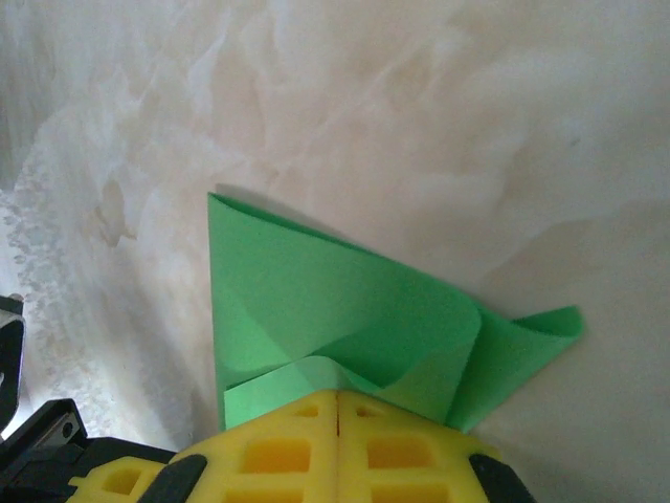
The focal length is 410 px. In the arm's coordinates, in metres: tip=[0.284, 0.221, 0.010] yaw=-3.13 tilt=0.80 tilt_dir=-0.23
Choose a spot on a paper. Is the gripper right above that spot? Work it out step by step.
Paper: pixel (335, 304)
Where the gripper would land: (344, 407)
Gap right in the picture ≈ -0.002 m
Gap up in the picture ≈ 0.026 m
Picture right, in the arm's axes = (cos(yaw), sin(yaw)) = (cos(-3.13), sin(-3.13)) = (-1.000, -0.012)
Picture up, in the arm's axes = (-sin(yaw), cos(yaw)) = (0.012, -1.000)
Move = gap right × picture right + gap up × picture up = -0.002 × (-1.000, -0.012) + 0.026 × (0.012, -1.000) = (0.002, -0.026) m
Target = tip + move = (0.284, 0.221) + (0.002, -0.026) = (0.286, 0.195) m
Distance to move = √(0.002² + (-0.026)²) = 0.026 m
Lined up (within 0.02 m)? 0.026 ≥ 0.02, so no
